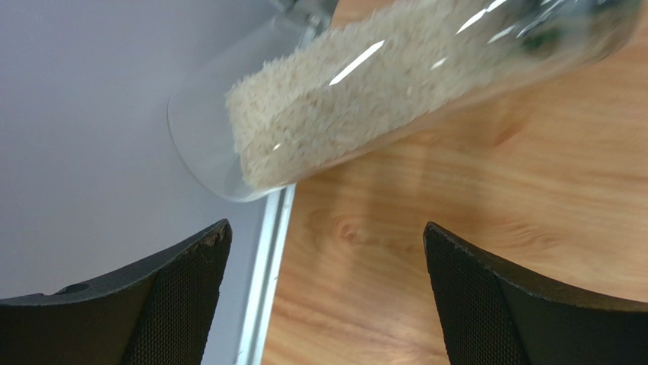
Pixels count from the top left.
- What is the depth value of the spot at (x=88, y=73)? Answer in a sentence.
- I'd say 4.6 inches.
- How much distance lies between the spot at (x=88, y=73) and the spot at (x=614, y=195), point to point? Tell me briefly.
- 8.1 inches
- Is the spot at (x=614, y=195) nearer to the camera than the spot at (x=262, y=73), or the other way round? Tell me briefly.
- Looks like the spot at (x=614, y=195).
